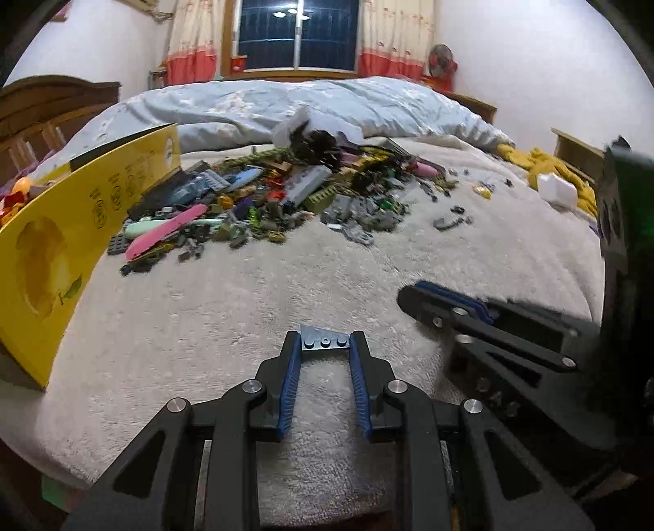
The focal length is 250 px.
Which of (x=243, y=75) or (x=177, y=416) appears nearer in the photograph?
(x=177, y=416)

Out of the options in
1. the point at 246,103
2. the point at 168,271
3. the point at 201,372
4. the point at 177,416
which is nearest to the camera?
the point at 177,416

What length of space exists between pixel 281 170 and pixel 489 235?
0.784ft

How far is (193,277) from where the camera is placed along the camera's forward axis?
154 millimetres

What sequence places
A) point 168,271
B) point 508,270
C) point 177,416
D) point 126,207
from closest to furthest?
1. point 177,416
2. point 168,271
3. point 508,270
4. point 126,207

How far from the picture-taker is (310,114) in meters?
0.251

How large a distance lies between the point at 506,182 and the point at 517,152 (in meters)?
0.431

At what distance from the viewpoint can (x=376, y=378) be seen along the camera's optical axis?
0.279 feet

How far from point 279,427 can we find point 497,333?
0.307 feet

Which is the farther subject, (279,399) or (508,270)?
(508,270)

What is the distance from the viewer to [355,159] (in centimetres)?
30.0

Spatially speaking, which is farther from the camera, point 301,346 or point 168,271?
point 168,271

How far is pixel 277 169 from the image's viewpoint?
268 mm

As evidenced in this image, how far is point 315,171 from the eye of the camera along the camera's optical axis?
9.31 inches

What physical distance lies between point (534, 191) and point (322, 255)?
0.530 metres

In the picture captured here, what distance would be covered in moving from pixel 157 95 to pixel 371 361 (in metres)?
1.021

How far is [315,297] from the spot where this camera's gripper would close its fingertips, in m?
0.029

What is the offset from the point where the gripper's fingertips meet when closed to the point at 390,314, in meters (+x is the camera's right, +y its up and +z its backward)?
(0.036, 0.012, -0.009)

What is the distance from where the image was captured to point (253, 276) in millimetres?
158

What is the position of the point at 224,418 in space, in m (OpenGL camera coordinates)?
(-0.031, -0.043, -0.062)

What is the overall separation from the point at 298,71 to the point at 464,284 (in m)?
2.738

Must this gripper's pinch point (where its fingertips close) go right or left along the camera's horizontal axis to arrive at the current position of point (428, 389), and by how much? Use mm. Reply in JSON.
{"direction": "right", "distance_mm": 49}

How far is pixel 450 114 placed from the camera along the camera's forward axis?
2.153 feet

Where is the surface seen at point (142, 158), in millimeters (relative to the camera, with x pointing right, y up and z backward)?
(-240, 151, -235)

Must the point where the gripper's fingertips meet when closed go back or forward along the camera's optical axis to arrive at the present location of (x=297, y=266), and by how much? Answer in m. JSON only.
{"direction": "forward", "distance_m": 0.038}

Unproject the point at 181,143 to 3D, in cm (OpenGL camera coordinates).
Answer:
(-33.8, 30.5, -45.4)

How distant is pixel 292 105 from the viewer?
21.88 inches
